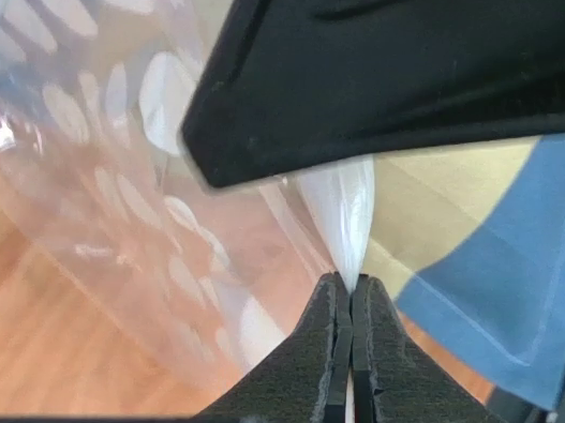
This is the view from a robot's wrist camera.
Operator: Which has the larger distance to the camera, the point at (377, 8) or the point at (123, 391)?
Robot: point at (123, 391)
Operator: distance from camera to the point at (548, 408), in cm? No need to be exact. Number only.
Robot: 36
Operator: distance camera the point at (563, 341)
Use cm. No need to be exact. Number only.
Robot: 37
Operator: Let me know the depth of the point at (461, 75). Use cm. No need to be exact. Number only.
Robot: 10
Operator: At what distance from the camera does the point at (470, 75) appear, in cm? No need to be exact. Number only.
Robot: 10
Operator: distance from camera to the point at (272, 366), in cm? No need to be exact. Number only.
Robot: 10
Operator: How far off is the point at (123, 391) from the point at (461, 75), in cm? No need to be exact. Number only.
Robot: 31
